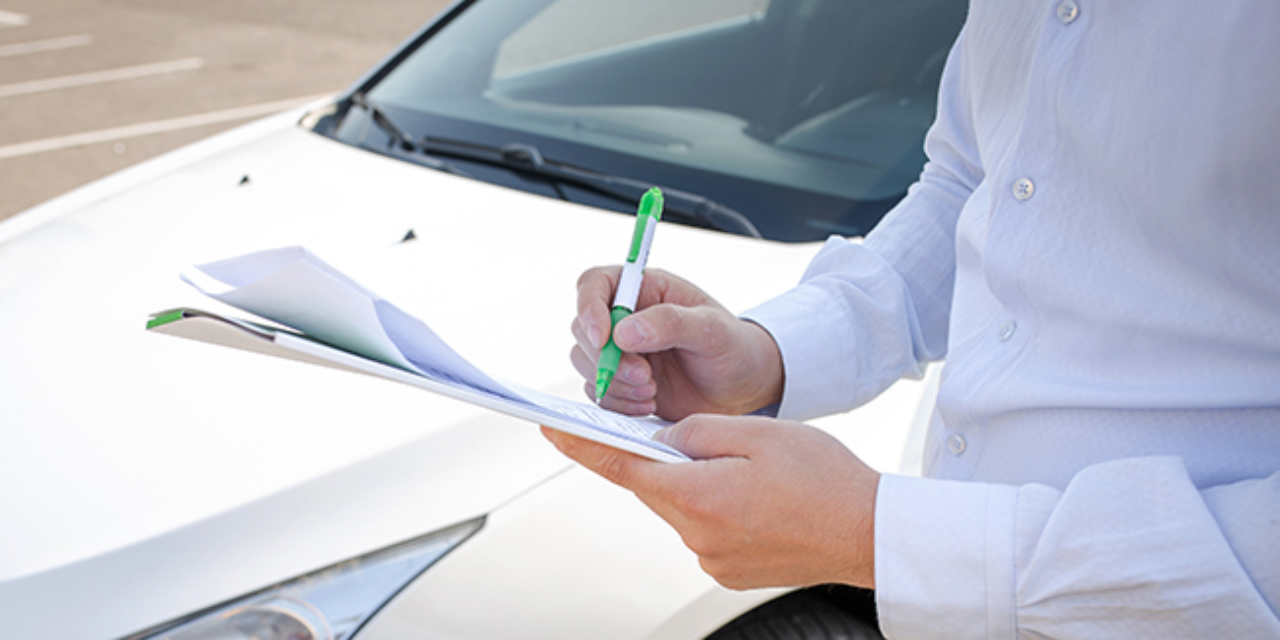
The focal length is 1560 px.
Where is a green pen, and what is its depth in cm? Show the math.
Pixel: (629, 284)
Opposite edges: (597, 402), (656, 188)
Span in pixels = sqrt((656 - 597)^2 + (402 - 188)^2) = 222 px
Physical span ≈ 14.2 cm
Depth = focal length * physical span / span in pixels = 1560 * 14.2 / 222 = 99.8 cm
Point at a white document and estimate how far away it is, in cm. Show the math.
Pixel: (373, 343)
Opposite edges: (184, 276), (684, 457)
Span in pixels = sqrt((684 - 184)^2 + (457 - 276)^2) = 532 px
Physical span ≈ 26.6 cm
Depth = focal length * physical span / span in pixels = 1560 * 26.6 / 532 = 78.0 cm
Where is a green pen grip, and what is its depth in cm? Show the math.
Pixel: (609, 355)
Opposite edges: (599, 400), (621, 308)
Span in pixels = sqrt((621 - 599)^2 + (400 - 308)^2) = 95 px
Physical span ≈ 5.8 cm
Depth = focal length * physical span / span in pixels = 1560 * 5.8 / 95 = 95.2 cm
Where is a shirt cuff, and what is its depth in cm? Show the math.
Pixel: (808, 353)
Opposite edges: (790, 290), (828, 414)
Span in pixels = sqrt((828 - 790)^2 + (414 - 290)^2) = 130 px
Physical span ≈ 8.5 cm
Depth = focal length * physical span / span in pixels = 1560 * 8.5 / 130 = 102.0 cm
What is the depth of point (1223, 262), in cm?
81.0
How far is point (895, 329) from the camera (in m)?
1.044
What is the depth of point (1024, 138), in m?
0.883
